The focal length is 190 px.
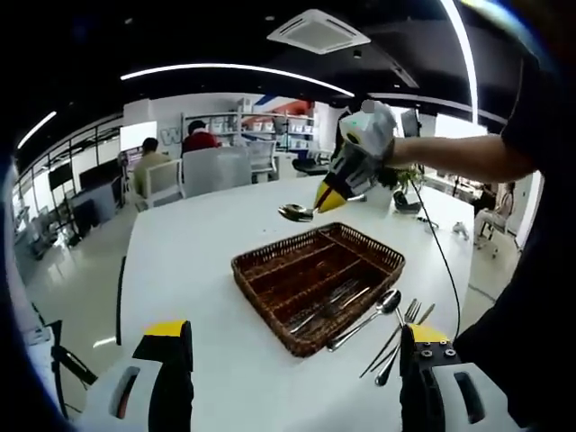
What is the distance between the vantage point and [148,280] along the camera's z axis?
0.352m

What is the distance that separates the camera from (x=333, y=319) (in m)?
0.318

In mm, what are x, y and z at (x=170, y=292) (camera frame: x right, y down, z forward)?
(-284, 132, 337)

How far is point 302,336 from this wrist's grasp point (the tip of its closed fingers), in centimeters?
20.5

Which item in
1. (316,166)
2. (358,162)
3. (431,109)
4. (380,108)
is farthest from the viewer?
(431,109)

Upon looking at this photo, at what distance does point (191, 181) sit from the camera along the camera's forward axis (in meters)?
1.010

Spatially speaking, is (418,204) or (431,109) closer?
(418,204)

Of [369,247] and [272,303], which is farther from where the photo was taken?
[369,247]

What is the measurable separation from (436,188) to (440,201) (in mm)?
1858

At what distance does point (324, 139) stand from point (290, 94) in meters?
1.873

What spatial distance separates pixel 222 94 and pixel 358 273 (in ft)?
16.420

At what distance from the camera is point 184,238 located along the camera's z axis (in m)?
0.537

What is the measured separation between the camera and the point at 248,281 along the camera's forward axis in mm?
348

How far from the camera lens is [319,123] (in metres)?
5.144

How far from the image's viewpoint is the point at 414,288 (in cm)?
39.1

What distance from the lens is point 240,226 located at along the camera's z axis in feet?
2.068

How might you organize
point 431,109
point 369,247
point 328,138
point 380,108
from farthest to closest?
point 328,138 > point 431,109 > point 369,247 > point 380,108

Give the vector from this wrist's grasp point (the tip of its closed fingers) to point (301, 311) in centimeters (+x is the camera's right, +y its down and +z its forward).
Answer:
(0.9, 9.6, 20.7)

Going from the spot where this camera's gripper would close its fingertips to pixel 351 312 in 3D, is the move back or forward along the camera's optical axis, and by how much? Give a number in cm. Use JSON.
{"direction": "forward", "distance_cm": 15.6}

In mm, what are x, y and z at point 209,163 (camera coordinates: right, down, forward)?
(-567, -441, 1054)

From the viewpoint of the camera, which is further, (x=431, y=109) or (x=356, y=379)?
(x=431, y=109)

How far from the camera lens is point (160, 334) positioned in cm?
7.0

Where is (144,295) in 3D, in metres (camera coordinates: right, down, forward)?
(-0.352, 0.143, 0.309)

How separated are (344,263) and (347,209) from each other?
0.410 metres

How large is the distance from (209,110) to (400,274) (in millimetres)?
4900

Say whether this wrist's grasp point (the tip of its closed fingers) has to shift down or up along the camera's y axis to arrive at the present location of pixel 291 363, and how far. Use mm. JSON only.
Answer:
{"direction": "down", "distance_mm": 151}

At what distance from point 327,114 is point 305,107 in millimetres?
822
